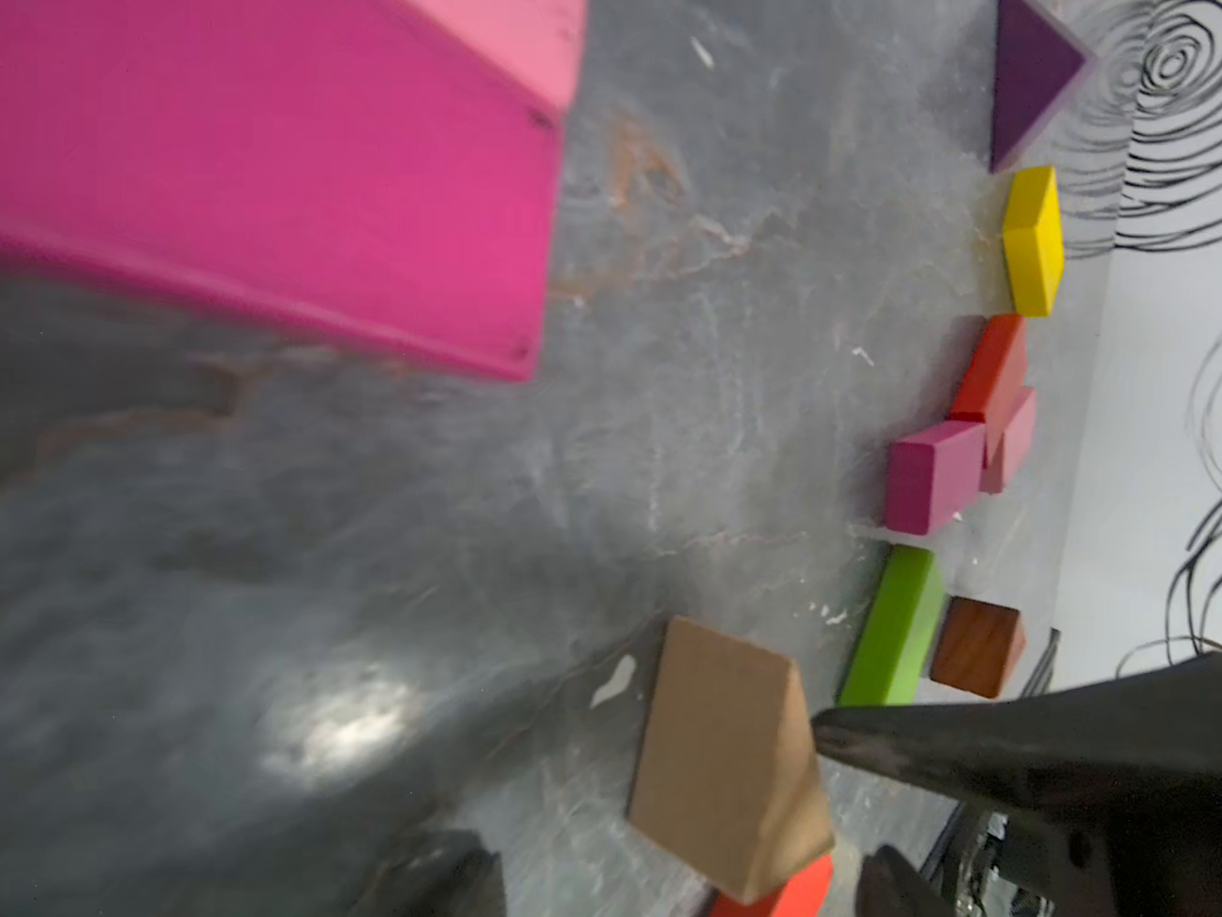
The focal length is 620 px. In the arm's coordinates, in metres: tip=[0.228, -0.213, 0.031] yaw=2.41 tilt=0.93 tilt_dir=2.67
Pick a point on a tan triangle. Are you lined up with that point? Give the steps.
Tan triangle: pixel (719, 778)
Spot straight below the gripper: (570, 806)
Offset right in the image ~ 0.020 m
Offset up in the image ~ 0.002 m
Image right, in the arm's axes = (cos(yaw), sin(yaw)) = (cos(2.41), sin(2.41)) = (-0.744, 0.668)
Image up, in the arm's axes = (-sin(yaw), cos(yaw)) = (-0.668, -0.744)
Move = offset right * image right + offset up * image up = 0.020 * (-0.744, 0.668) + 0.002 * (-0.668, -0.744) = (-0.016, 0.012) m
Goal = tip + move = (0.228, -0.213) + (-0.016, 0.012) = (0.212, -0.201) m
Length of the move = sqrt((-0.016)**2 + 0.012**2) = 0.02000 m
Lined up (within 0.02 m)? 0.02000 >= 0.02, so no
